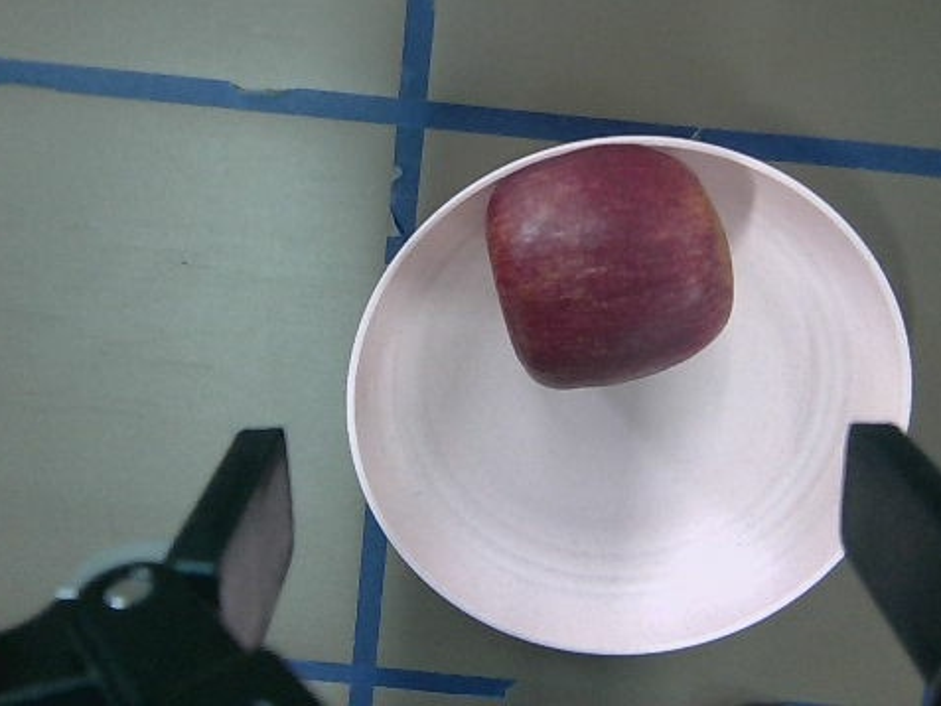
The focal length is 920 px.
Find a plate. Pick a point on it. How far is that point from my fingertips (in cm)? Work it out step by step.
Where the fingertips would meet: at (563, 452), depth ≈ 15.9 cm
Plate: at (642, 517), depth ≈ 35.9 cm
Ahead = object depth - fingertip depth = 35.9 - 15.9 = 20.0 cm
Right of the fingertips ≈ 4.5 cm
Down from the fingertips ≈ 7.4 cm
Total distance = sqrt(ahead^2 + right^2 + down^2) = sqrt(20.0^2 + 4.5^2 + 7.4^2) = 21.8 cm
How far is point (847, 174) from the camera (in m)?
0.33
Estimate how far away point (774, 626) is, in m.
0.38
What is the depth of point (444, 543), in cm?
34.9
